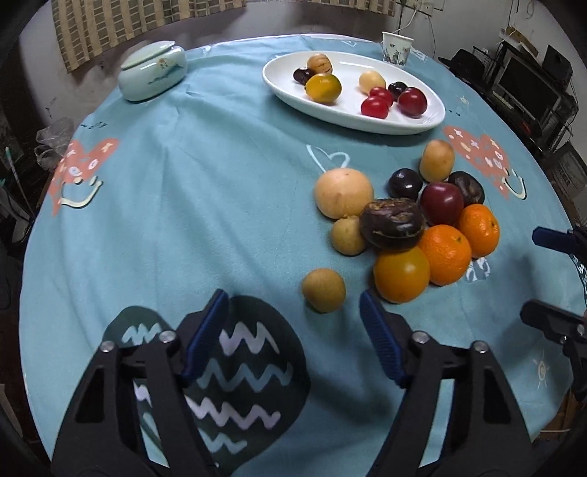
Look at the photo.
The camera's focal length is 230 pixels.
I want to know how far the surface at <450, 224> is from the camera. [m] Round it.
Estimated at 0.15 m.

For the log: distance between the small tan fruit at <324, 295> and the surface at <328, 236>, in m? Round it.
Roughly 0.05 m in a straight line.

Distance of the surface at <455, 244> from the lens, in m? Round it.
Estimated at 0.12 m.

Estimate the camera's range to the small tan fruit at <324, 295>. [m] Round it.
Roughly 0.12 m.

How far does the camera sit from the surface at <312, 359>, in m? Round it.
It's about 0.12 m away.

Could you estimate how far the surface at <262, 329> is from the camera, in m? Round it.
The depth is 0.13 m.

